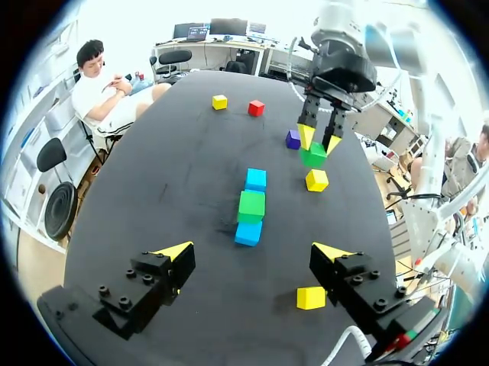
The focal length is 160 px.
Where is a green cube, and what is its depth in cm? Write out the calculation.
Pixel: (252, 201)
Edges: (251, 191), (251, 223)
Size in pixels = 223 − 191 = 32 px
Physical size ≈ 3.9 cm
Depth = focal length × physical size / size in pixels = 160 × 3.9 / 32 = 19.5 cm
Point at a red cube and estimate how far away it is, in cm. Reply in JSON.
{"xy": [257, 107], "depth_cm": 37.5}
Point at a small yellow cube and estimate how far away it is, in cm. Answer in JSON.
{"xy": [219, 101], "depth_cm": 37.0}
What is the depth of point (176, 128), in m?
0.327
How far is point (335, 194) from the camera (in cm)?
30.0
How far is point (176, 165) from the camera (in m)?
0.272
